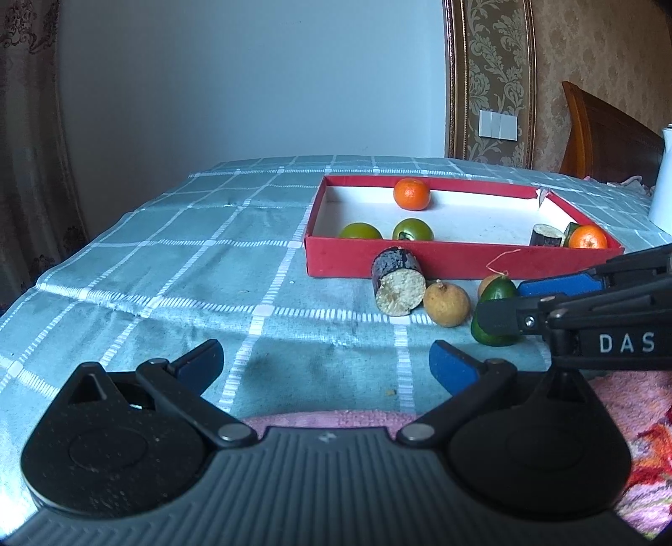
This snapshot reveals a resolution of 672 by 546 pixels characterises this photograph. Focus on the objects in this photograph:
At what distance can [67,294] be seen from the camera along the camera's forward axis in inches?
8.70

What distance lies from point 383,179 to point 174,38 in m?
0.814

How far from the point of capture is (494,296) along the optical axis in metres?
0.162

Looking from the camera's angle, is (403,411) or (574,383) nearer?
(574,383)

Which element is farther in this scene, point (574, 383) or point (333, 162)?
point (333, 162)

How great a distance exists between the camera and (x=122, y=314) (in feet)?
0.652

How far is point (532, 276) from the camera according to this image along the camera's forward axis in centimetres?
22.3

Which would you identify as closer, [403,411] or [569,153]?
[403,411]

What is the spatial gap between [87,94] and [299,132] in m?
0.718

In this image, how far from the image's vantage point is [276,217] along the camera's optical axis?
1.187 feet

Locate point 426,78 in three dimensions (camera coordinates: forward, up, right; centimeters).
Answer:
(82.1, 58.9, 31.0)

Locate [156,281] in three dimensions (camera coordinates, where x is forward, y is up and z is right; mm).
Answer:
(241, -13, -146)

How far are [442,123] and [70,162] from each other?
121.0 centimetres

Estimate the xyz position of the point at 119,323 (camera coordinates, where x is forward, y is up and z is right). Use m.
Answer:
(0.189, -0.041, -0.152)

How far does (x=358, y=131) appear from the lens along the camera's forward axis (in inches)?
34.82

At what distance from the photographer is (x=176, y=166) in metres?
0.842

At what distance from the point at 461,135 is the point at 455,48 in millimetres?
286

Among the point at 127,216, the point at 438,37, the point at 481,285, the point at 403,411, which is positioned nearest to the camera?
the point at 403,411

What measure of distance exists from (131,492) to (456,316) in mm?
178

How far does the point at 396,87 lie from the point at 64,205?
3.703ft

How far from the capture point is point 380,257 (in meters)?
0.209

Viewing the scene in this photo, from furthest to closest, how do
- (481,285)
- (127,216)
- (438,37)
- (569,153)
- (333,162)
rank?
(569,153)
(438,37)
(333,162)
(127,216)
(481,285)

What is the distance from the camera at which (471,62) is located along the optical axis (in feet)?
2.454
